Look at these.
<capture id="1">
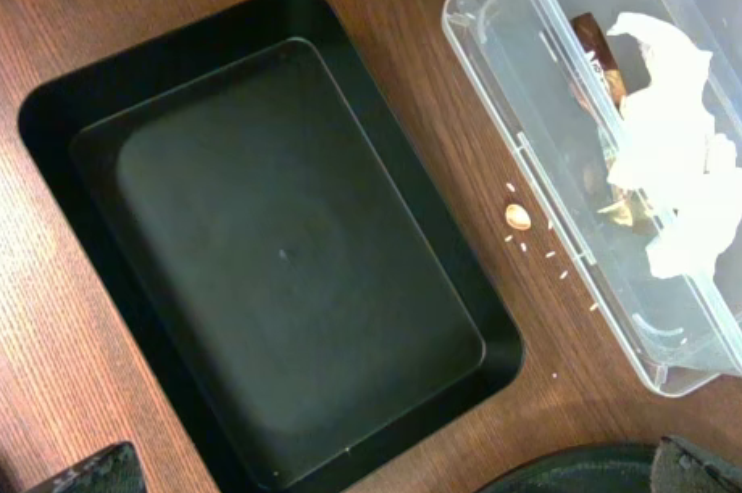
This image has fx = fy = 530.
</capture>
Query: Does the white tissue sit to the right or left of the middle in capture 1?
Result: right
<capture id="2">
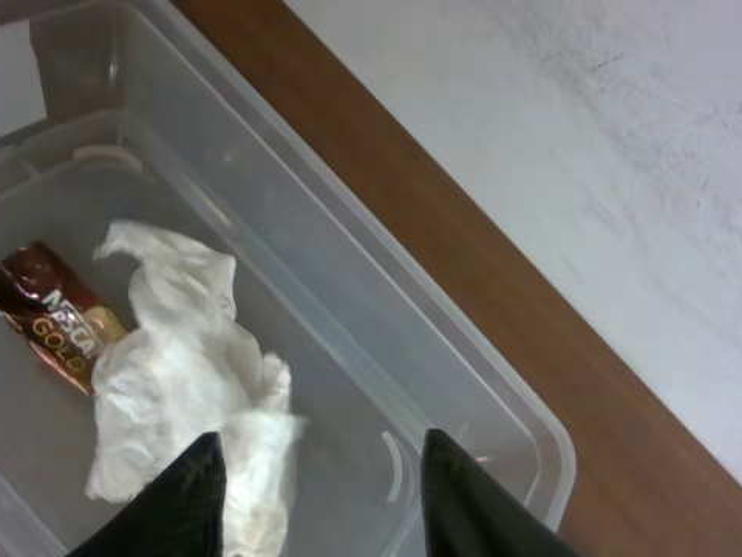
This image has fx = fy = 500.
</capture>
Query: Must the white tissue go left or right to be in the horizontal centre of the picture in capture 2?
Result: right
